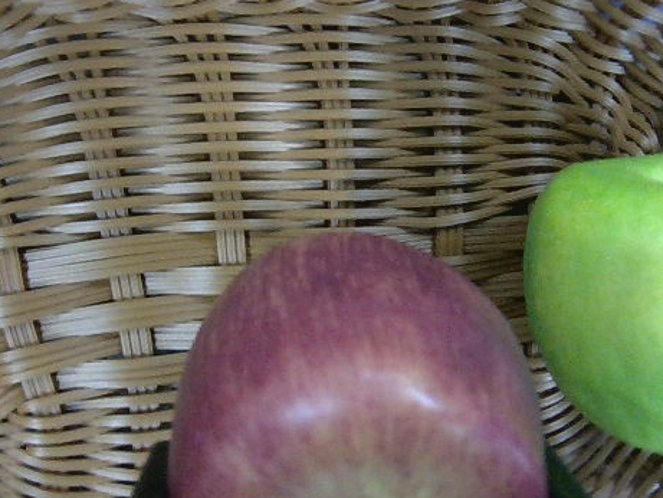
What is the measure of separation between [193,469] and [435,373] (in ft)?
0.156

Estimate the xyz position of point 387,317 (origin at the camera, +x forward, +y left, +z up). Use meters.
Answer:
(0.124, -0.010, -0.013)

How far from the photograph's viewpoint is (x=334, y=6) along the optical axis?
19.0cm

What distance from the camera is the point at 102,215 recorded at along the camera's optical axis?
18.6cm

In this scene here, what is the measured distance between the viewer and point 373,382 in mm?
116

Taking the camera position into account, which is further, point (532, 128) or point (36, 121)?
point (532, 128)

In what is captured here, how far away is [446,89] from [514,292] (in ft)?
0.223

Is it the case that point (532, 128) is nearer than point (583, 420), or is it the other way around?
point (532, 128)

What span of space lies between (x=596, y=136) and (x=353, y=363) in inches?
5.53

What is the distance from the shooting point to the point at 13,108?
0.177m

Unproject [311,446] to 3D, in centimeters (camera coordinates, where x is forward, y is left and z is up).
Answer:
(11.5, 0.3, -3.3)

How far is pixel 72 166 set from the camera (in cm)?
18.2

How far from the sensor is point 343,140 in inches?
7.77

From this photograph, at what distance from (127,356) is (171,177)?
54 millimetres

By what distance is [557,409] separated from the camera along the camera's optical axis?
0.229 m

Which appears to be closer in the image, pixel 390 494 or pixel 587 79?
pixel 390 494

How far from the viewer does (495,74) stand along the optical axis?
0.677 feet

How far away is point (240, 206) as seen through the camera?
0.192m

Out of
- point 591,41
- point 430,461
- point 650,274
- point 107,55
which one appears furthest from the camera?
point 591,41

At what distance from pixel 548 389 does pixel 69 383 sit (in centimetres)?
15.2

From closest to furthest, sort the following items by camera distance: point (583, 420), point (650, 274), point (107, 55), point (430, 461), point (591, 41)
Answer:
1. point (430, 461)
2. point (650, 274)
3. point (107, 55)
4. point (591, 41)
5. point (583, 420)

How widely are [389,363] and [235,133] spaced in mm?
97

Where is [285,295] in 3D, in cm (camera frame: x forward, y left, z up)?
(13.1, 0.9, -0.9)
